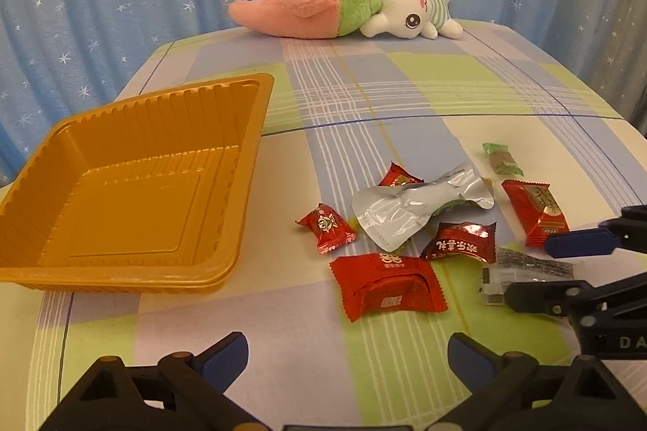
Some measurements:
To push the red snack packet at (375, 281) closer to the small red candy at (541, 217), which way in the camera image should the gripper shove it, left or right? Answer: Right.
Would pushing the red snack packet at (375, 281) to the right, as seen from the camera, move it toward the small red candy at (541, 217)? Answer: Yes.
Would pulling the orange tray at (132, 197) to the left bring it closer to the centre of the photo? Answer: No.
